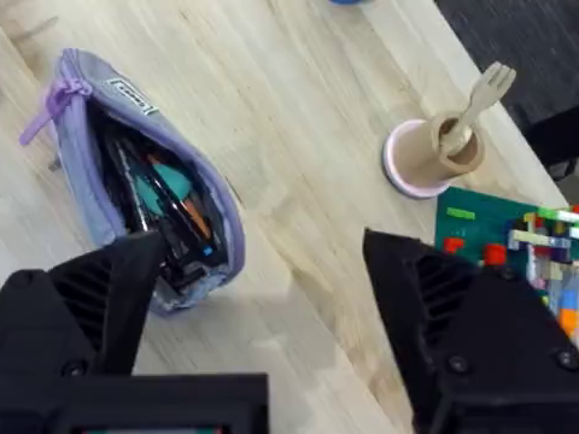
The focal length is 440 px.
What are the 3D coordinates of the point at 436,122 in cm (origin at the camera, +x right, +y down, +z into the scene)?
(12.8, -8.3, 39.5)

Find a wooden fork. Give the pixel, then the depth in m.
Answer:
[492, 87], 0.382 m

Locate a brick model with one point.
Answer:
[531, 234]

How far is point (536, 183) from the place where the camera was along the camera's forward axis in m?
0.507

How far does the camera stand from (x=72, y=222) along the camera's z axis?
35.8 centimetres

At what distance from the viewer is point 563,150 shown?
4.509 feet

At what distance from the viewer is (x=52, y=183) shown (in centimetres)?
35.8

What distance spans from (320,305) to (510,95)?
5.002ft

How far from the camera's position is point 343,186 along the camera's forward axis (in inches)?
17.20

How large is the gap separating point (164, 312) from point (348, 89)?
282mm

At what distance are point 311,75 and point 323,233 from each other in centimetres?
16.0

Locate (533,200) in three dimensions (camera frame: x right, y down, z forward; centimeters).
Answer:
(26.8, -1.8, 50.3)

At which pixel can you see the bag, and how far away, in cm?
(150, 205), 34.4 cm

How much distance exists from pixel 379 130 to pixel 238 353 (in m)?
0.260

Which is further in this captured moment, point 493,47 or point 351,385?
point 493,47

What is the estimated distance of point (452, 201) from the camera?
1.532 ft

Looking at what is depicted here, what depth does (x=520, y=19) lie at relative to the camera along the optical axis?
1.694 meters

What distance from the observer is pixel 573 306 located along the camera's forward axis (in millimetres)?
401

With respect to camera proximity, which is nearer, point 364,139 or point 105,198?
point 105,198

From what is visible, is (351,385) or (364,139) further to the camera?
(364,139)
